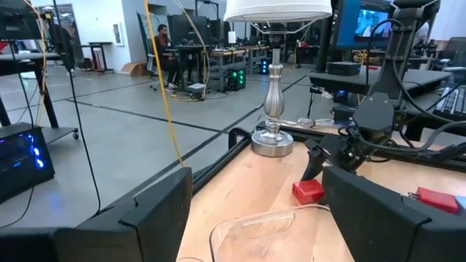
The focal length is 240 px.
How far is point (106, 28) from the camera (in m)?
5.772
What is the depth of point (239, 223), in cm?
43.2
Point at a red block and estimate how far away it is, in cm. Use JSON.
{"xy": [308, 190], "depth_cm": 48.5}
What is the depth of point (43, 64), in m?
2.269
